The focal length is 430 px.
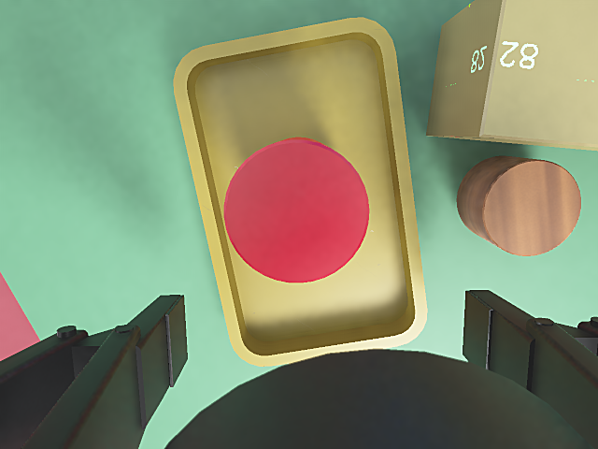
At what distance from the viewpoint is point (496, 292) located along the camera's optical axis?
191 millimetres

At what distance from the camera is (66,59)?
172 millimetres

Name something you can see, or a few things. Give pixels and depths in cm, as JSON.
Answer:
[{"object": "tray", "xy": [335, 109], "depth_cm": 17.3}, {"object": "cylinder", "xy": [296, 210], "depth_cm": 11.0}]

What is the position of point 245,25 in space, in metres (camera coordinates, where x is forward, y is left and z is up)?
(0.169, 0.021, 0.078)

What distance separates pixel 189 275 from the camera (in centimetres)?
19.1

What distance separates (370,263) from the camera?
7.32 inches

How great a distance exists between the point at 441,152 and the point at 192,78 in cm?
10.4

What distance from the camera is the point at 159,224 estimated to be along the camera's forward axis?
186 millimetres

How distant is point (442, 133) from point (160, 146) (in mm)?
112

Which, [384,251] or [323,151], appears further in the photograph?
[384,251]

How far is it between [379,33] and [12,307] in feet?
0.643

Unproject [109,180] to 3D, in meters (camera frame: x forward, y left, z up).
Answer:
(0.182, 0.080, 0.019)

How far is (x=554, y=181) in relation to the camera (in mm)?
153

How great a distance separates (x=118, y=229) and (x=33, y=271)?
44 millimetres

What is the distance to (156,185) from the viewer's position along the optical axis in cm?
18.3

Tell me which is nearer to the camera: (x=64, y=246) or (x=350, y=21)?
(x=350, y=21)

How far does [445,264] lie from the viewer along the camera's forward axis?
0.620ft
